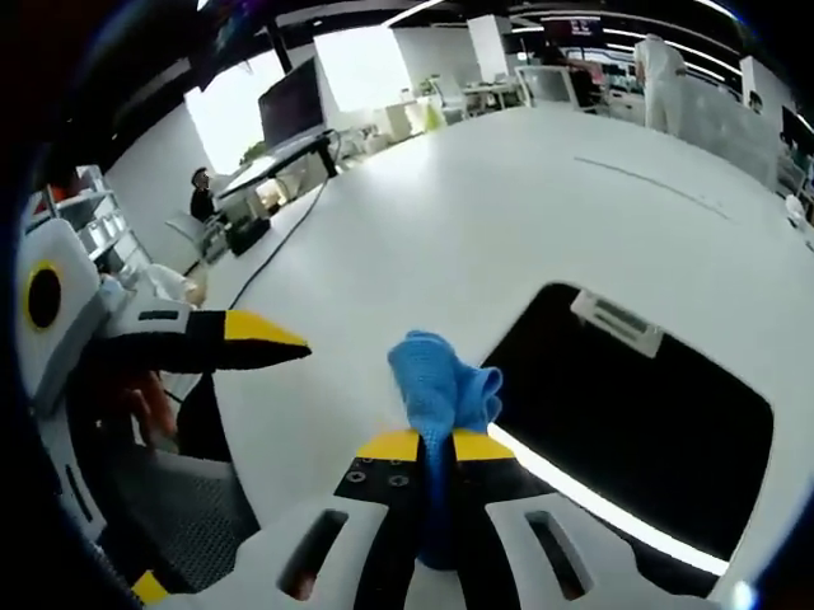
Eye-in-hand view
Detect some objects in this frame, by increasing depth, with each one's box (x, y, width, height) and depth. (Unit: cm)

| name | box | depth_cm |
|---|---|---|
| white desk | [216, 104, 598, 492] | 26.3 |
| black computer monitor | [258, 58, 68, 92] | 54.0 |
| white desk | [463, 83, 56, 26] | 269.8 |
| office chair | [430, 76, 53, 49] | 272.5 |

